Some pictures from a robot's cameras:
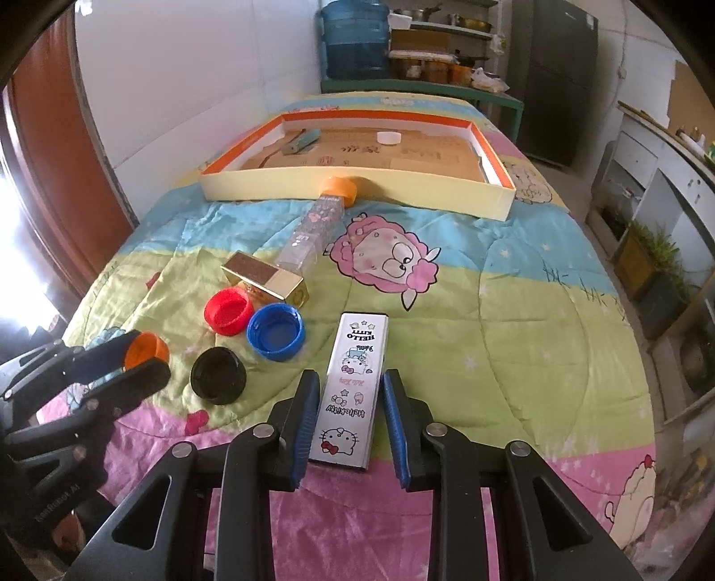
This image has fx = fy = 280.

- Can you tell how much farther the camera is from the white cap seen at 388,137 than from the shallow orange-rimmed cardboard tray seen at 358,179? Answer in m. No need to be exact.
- about 0.09 m
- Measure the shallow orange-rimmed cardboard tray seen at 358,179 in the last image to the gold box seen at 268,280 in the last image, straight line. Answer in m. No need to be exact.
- about 0.12 m
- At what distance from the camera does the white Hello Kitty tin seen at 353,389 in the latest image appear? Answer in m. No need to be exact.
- about 0.12 m
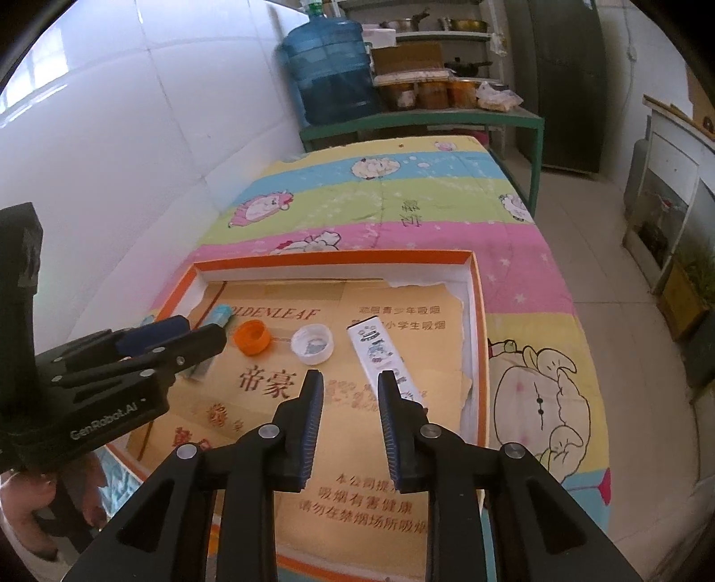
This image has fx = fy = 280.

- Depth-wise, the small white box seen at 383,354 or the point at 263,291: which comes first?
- the small white box seen at 383,354
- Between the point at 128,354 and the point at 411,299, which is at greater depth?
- the point at 411,299
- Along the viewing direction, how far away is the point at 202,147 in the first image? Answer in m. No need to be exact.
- about 0.34 m
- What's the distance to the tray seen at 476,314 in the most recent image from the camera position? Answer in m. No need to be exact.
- about 0.17 m
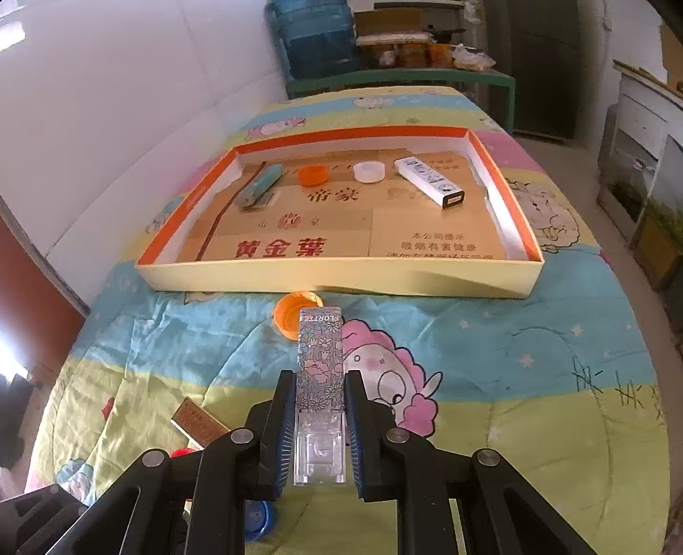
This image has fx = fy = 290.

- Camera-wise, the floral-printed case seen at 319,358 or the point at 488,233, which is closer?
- the floral-printed case seen at 319,358
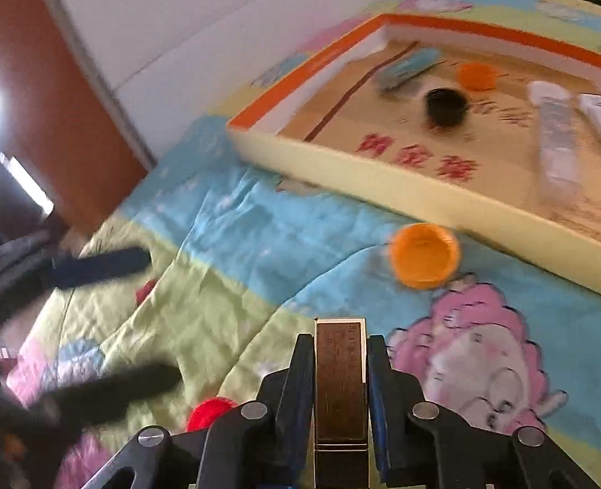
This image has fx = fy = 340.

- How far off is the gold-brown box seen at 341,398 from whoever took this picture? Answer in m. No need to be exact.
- about 0.10 m
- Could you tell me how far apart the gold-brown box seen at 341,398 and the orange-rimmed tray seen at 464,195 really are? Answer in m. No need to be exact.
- about 0.09 m
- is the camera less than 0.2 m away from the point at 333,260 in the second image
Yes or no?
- no
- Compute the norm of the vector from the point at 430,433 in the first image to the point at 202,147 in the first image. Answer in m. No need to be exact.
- about 0.48 m
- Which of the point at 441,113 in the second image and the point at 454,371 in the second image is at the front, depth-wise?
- the point at 454,371 in the second image
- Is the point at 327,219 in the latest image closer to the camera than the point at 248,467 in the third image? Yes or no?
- no
